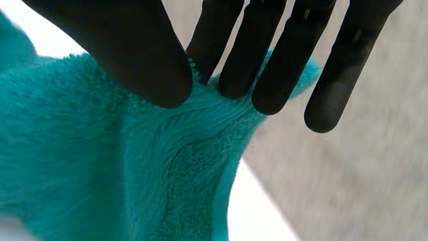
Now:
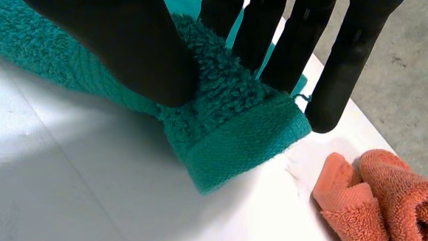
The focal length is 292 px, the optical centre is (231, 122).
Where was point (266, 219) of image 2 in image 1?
out of view
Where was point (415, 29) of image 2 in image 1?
[349, 178]
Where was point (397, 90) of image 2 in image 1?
[336, 231]
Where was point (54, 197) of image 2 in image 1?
out of view
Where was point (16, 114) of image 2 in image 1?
out of view
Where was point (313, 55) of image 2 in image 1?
[260, 187]
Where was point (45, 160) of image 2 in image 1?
out of view
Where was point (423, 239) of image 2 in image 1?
out of view
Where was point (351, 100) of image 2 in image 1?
[295, 234]
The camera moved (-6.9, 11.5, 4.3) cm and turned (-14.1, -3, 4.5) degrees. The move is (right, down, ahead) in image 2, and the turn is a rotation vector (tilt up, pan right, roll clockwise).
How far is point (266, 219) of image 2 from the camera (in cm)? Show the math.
Match in image 1: out of view, so can't triangulate
Estimated depth: about 20.5 cm
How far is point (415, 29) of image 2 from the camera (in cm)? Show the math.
Match in image 1: (349, 178)
Lens distortion: small
Without the rotation = (349, 178) rotated by (14.1, 3, -4.5) degrees = (367, 96)
Parallax in y = 96 - 29 = 67 px
Pixels from centre = 96 - 122 = -26 px
Depth = (focal length * move down - pixels from centre * move ahead) / parallax = (292 * 11.5 - (-26) * 4.3) / 67 = (3358 - (-111.8)) / 67 = 3469.8 / 67 = 51.8 cm
